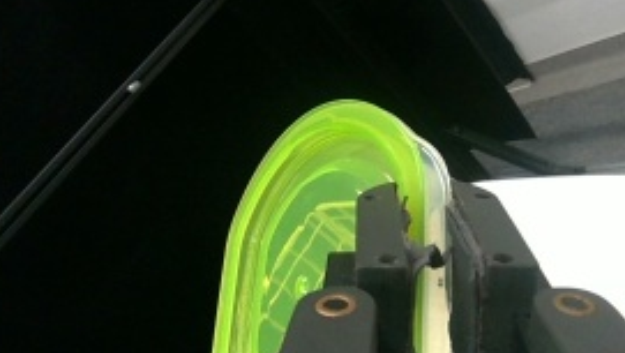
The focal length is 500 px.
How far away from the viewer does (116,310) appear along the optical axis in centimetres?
107.0

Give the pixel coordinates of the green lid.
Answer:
[319,231]

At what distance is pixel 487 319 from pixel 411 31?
1.45 metres

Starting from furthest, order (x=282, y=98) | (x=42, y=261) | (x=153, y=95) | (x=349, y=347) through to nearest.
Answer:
(x=282, y=98), (x=153, y=95), (x=42, y=261), (x=349, y=347)

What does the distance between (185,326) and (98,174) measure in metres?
0.37

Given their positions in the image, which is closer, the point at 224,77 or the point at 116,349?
the point at 116,349

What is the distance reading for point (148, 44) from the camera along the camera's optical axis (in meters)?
1.17

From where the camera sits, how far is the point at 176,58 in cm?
117.3

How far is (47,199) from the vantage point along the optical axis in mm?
1010

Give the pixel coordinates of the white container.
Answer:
(605, 254)

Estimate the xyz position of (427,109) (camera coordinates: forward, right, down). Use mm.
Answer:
(1498, 352, -203)

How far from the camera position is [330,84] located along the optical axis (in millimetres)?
1397

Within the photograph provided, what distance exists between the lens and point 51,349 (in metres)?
1.01

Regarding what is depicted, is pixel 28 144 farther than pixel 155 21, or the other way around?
pixel 155 21

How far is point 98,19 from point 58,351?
2.212 ft

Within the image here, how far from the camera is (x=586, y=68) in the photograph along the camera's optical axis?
5.433ft

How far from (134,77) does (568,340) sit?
1.16 m

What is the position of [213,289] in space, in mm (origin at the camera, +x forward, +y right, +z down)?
(1178, -222, 260)

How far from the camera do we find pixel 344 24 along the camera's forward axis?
4.559 feet
